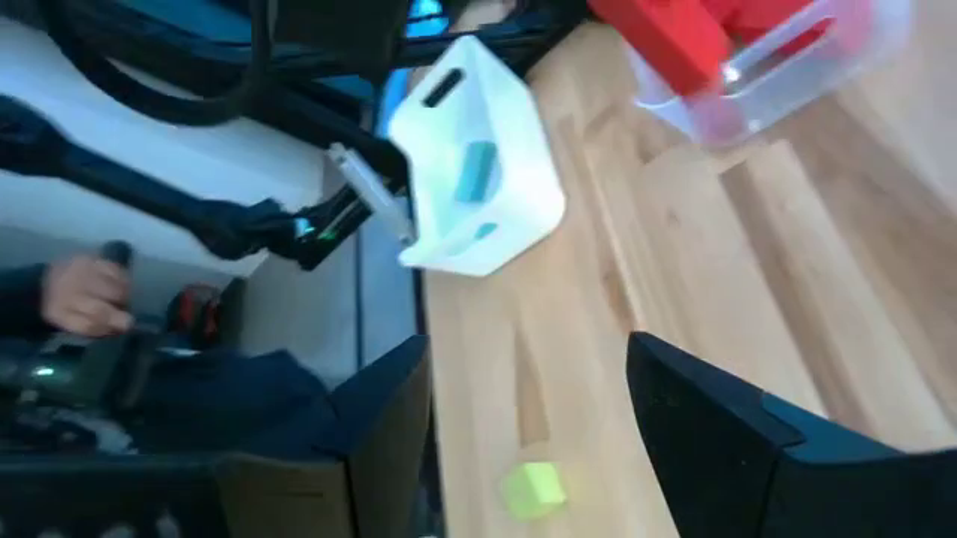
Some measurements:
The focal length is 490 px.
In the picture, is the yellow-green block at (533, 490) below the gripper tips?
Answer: Yes.
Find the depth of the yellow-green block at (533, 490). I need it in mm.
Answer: 334 millimeters.
